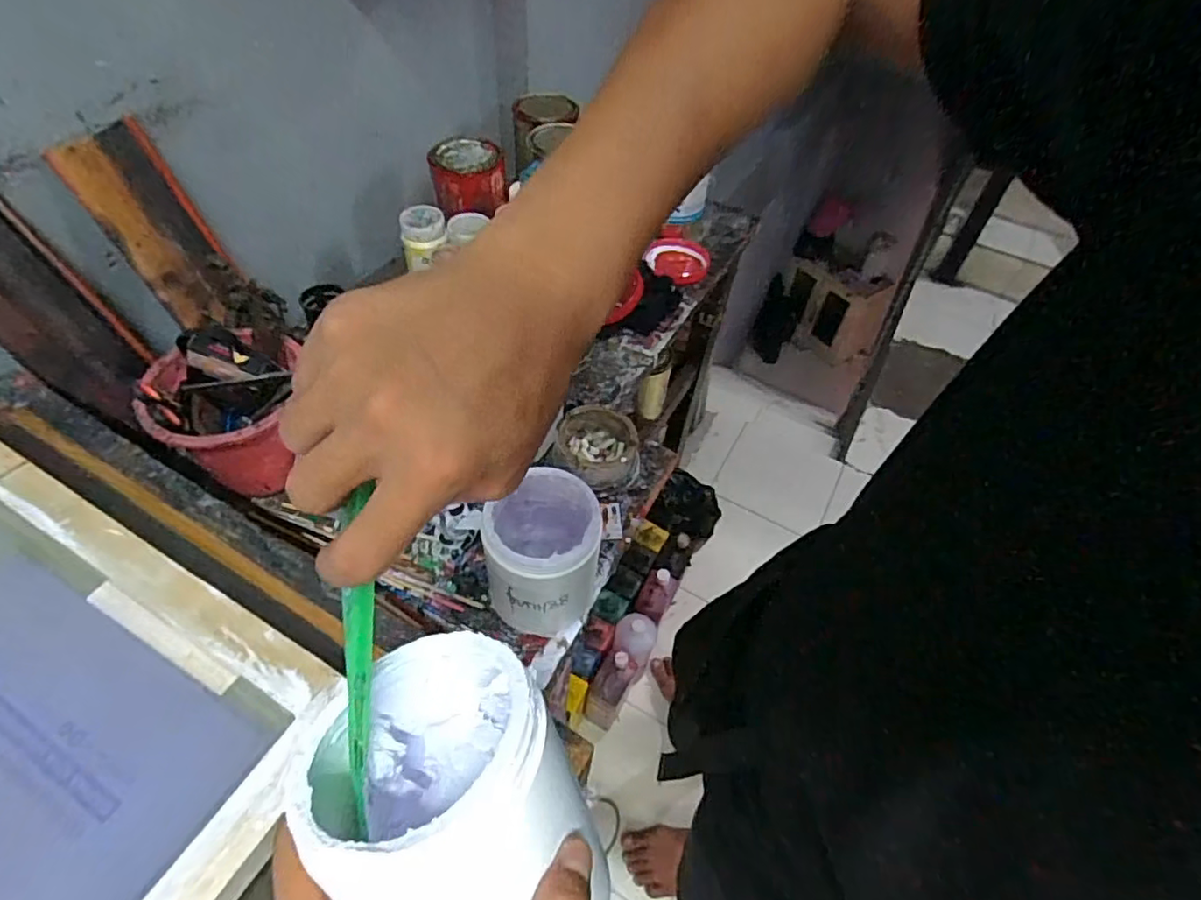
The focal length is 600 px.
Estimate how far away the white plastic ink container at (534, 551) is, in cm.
55.0
